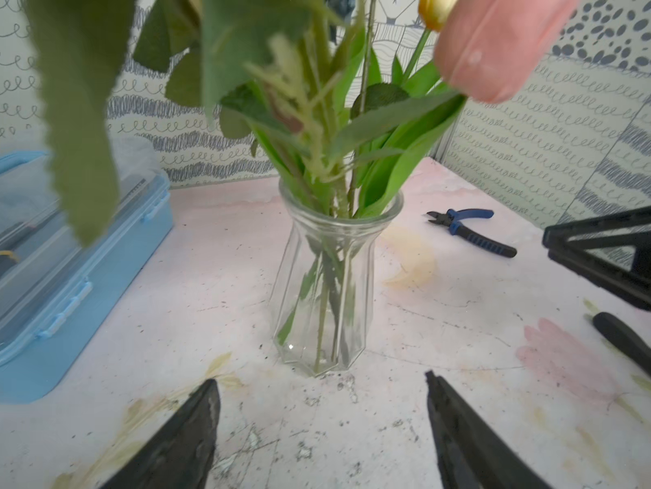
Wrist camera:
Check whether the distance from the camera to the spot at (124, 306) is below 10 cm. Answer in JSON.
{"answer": false}
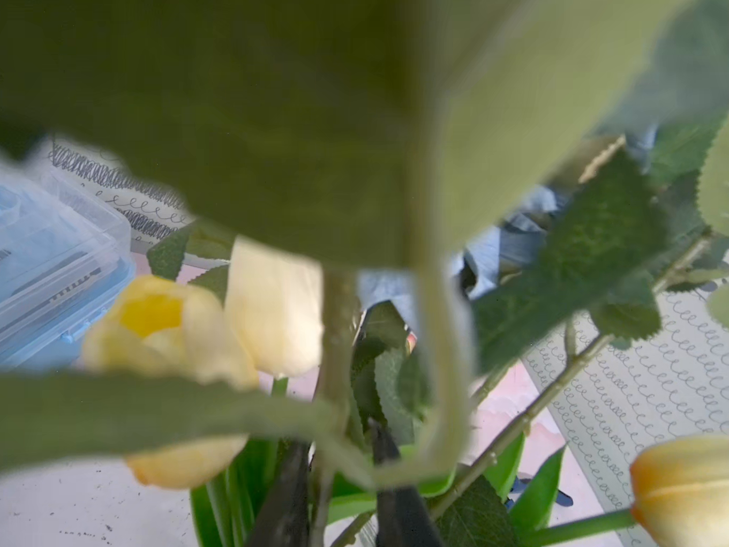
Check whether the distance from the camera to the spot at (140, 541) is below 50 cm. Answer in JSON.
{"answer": true}
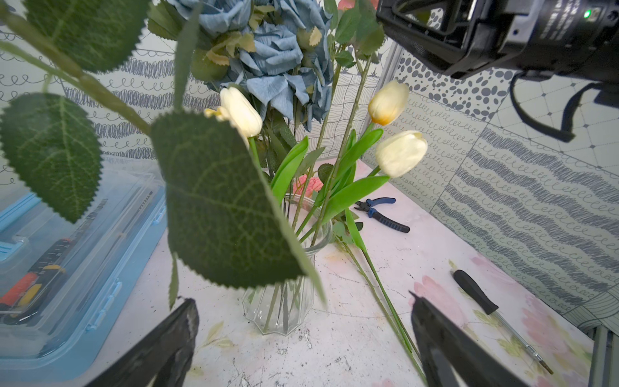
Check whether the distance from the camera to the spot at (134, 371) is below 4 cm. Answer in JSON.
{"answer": false}
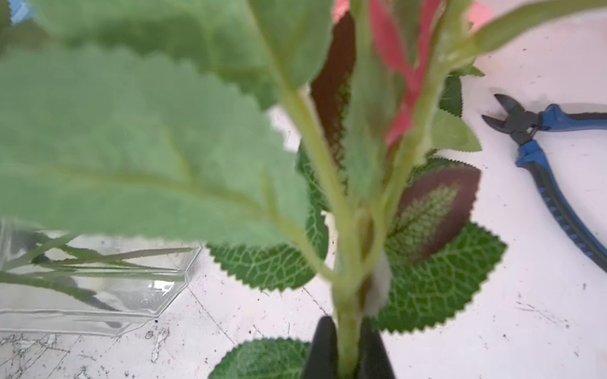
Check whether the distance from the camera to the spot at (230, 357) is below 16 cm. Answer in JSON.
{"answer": true}
